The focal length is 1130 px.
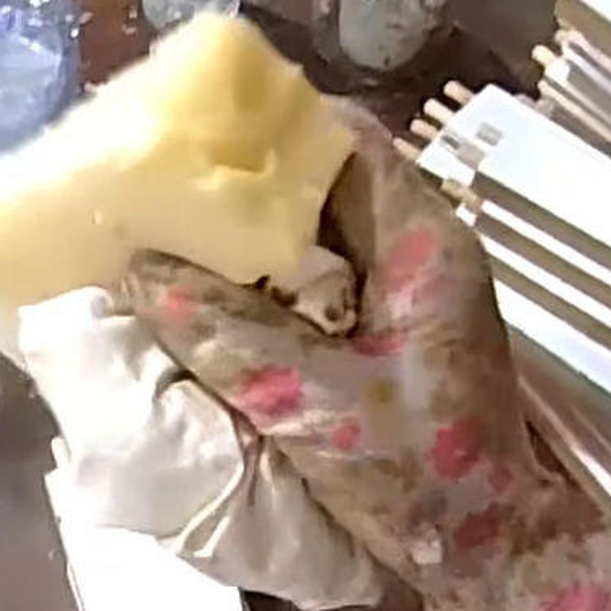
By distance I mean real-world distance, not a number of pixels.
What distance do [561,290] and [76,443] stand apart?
0.353 metres

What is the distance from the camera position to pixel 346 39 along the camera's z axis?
0.746m

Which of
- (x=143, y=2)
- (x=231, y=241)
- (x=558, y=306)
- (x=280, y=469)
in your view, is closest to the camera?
(x=231, y=241)

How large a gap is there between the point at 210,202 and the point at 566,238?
1.177 ft

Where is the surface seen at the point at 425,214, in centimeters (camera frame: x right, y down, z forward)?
(2.7, -2.1, 26.6)

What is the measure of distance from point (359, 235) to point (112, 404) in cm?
7.0

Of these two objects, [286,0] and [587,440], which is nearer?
[587,440]

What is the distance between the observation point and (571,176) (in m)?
0.607

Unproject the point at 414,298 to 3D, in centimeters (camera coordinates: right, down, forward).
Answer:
(2.4, -0.2, 26.3)

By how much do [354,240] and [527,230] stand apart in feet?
1.033

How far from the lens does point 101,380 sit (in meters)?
0.262

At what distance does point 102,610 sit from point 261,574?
7.35 inches

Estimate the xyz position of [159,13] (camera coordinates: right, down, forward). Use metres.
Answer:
(-0.098, -0.195, 0.751)

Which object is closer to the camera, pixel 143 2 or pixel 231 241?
pixel 231 241

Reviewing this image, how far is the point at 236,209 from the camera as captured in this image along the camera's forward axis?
0.234m

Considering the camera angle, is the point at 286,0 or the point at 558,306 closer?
the point at 558,306

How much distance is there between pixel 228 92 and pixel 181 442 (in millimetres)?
79

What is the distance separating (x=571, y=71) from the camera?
24.55 inches

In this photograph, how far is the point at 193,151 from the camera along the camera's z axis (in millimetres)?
234

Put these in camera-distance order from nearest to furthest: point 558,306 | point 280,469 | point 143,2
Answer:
point 280,469 < point 558,306 < point 143,2

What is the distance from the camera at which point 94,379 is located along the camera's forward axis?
0.263 meters

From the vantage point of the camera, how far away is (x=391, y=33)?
0.717m

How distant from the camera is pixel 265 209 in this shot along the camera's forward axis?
0.781 ft
